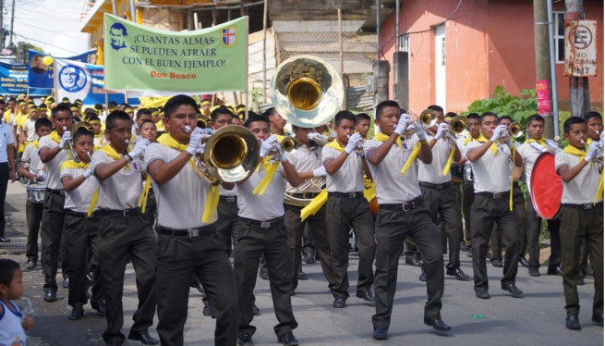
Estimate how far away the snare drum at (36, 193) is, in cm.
1082.0
